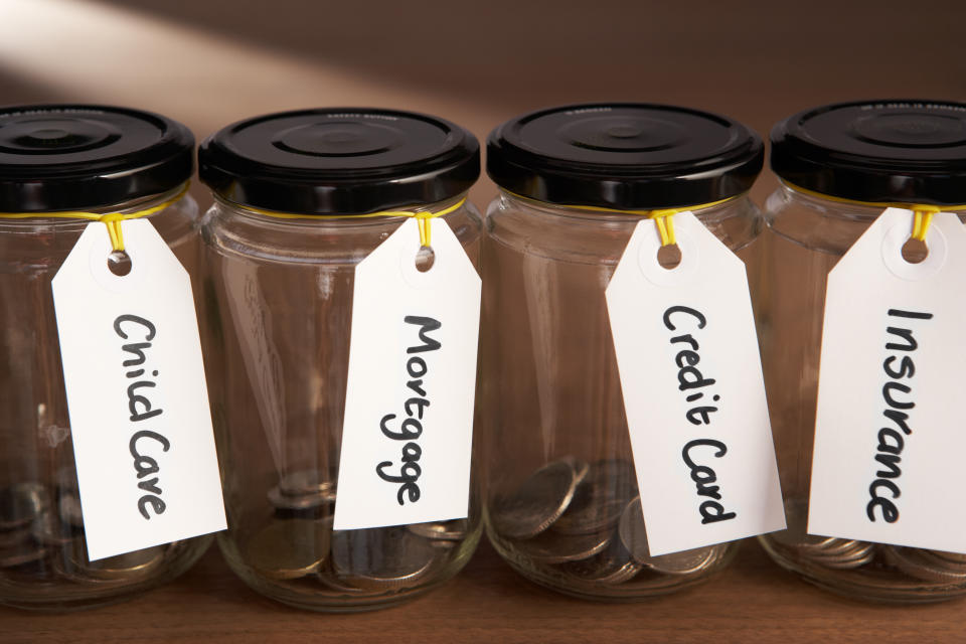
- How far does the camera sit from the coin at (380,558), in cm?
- 40.8cm
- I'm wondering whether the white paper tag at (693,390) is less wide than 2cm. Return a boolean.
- False
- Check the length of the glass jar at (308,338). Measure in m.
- 0.124m
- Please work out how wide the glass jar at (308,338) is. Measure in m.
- 0.070m
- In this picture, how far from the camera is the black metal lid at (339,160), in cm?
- 37.9cm
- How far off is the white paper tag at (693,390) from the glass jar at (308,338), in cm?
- 9.6cm
